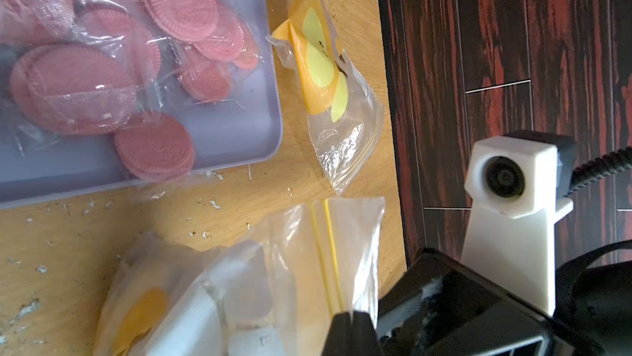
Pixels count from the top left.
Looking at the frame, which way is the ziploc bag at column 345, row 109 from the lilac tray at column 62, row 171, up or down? Up
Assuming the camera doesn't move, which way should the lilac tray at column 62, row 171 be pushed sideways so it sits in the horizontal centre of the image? Right
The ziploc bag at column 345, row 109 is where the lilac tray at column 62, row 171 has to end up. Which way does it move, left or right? Right
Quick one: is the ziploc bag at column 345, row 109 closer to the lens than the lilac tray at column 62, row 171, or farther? Farther
